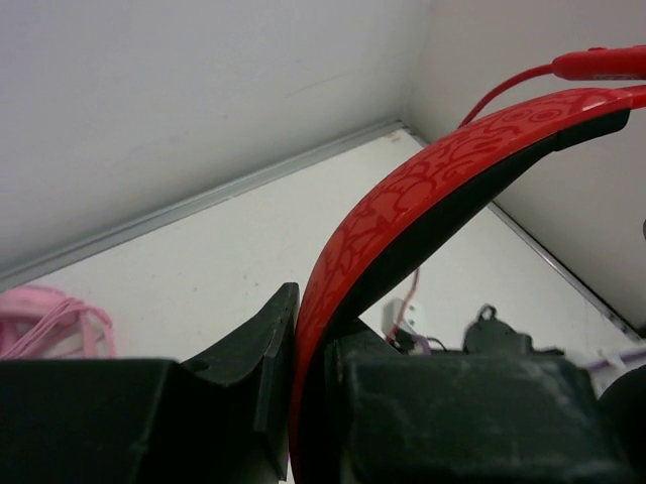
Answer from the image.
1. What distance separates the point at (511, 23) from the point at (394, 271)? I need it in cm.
~83.4cm
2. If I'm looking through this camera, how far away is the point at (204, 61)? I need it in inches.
~25.9in
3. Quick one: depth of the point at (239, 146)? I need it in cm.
~83.3cm
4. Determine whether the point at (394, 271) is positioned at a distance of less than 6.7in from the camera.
yes
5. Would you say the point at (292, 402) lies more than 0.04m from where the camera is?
yes
